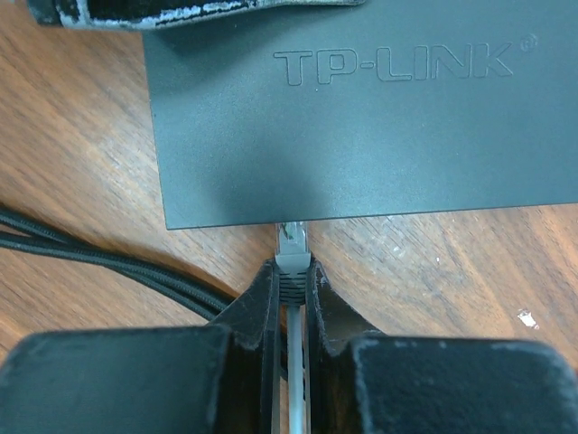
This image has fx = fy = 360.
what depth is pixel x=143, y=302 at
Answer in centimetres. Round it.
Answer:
15 centimetres.
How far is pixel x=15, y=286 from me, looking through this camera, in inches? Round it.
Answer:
6 inches.
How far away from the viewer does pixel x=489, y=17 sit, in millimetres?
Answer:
110 millimetres.
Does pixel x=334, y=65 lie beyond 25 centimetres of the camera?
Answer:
No.
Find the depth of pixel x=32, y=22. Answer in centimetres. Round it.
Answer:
13 centimetres.
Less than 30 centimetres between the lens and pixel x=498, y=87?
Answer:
Yes.
